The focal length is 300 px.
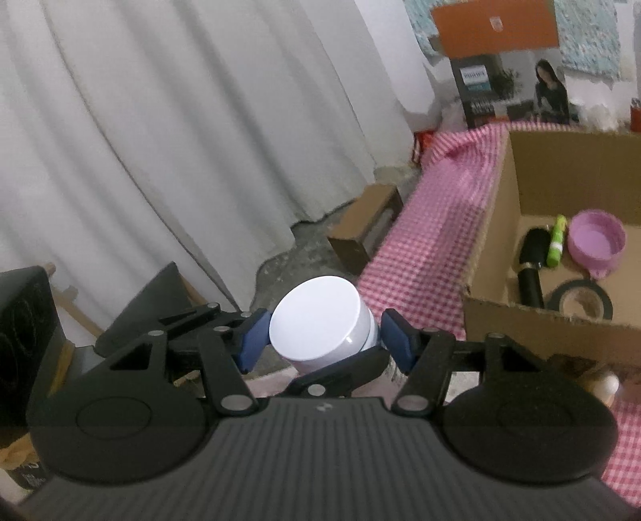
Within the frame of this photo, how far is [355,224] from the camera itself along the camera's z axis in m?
0.986

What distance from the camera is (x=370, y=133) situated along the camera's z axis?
4.868 ft

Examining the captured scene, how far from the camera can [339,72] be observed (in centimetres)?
131.4

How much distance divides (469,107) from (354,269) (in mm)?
766

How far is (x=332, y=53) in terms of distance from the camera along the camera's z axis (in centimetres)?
124.0

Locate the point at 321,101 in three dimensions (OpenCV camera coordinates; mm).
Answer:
(-40, -733, 1285)

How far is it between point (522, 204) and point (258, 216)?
1.161m

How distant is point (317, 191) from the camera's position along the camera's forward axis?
57.85 inches

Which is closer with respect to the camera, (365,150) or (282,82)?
(282,82)

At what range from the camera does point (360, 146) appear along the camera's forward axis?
148.7 centimetres

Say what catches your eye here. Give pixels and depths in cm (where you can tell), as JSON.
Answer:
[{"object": "open cardboard box", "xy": [501, 200]}, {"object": "pink bowl", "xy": [597, 241]}, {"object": "small cardboard box", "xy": [365, 225], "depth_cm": 94.8}, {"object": "tape roll", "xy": [581, 301], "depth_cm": 19.5}, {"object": "flat white lid", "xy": [321, 325]}, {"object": "pink checked cloth", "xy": [433, 233], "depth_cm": 34.9}]

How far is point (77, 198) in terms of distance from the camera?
0.728 m

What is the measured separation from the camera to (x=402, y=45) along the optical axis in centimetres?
130.9

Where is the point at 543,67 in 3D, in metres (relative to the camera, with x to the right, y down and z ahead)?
(0.726, -0.640, 0.659)

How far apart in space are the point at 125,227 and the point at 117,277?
184mm

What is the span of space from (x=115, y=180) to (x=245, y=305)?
785mm

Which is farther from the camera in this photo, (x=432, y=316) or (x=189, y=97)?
(x=189, y=97)

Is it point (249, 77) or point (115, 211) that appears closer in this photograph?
point (115, 211)
